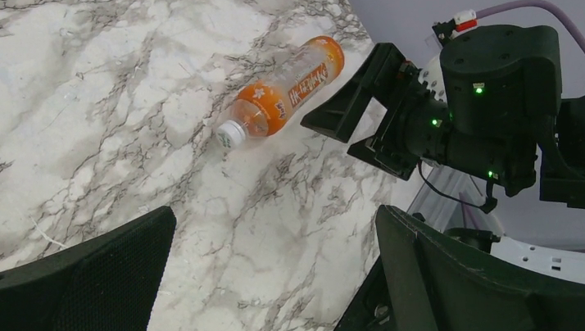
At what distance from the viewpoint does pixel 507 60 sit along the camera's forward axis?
226 millimetres

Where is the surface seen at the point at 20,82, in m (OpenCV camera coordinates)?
(-0.247, -0.075, 0.318)

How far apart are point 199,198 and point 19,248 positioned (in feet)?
0.540

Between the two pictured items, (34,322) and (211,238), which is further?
(211,238)

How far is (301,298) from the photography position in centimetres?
44.4

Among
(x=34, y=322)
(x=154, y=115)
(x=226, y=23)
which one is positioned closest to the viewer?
(x=34, y=322)

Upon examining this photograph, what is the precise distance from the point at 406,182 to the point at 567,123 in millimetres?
361

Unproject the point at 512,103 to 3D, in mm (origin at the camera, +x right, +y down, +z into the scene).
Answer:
(150, -42, 241)

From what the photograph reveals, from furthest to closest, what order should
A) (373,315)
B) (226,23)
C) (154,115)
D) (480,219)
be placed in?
1. (480,219)
2. (373,315)
3. (226,23)
4. (154,115)

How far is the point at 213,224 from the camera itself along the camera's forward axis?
0.397m

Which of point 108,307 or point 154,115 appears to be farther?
point 154,115

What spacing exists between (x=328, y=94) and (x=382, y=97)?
0.685ft

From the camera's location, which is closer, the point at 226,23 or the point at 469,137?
the point at 469,137

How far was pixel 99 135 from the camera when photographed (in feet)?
1.140

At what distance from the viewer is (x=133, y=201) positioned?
354 mm

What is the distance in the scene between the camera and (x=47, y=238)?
12.03 inches

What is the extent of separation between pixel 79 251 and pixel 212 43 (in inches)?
15.63

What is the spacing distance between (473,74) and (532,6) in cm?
39.7

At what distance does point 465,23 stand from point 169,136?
0.324 metres

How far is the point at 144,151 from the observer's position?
370 millimetres

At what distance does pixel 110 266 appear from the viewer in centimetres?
9.5

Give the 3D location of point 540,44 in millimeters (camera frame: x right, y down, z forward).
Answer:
(156, -76, 223)

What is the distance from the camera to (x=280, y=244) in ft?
1.453
